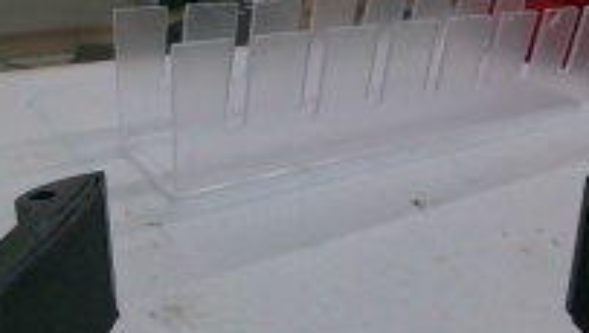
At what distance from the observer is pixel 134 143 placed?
31.6 cm

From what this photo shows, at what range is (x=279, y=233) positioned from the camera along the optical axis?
0.831ft

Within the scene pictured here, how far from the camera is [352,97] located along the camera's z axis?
0.301 metres

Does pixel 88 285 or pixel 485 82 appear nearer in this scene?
pixel 88 285

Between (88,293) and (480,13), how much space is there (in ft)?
1.248

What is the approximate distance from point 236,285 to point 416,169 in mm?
133

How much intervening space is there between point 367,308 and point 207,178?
97 mm

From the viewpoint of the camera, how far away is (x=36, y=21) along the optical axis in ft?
6.091

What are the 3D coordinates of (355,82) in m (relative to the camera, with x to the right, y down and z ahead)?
(0.029, -0.039, 0.299)

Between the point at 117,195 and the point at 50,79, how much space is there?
0.531 ft

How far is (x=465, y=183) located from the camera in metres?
0.305

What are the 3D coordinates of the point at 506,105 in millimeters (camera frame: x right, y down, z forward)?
(124, -35, 372)

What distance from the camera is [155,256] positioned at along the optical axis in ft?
0.760

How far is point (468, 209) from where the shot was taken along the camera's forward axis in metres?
0.282

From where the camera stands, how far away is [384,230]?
0.261 meters

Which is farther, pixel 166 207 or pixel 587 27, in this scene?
pixel 587 27

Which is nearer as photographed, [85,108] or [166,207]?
[166,207]
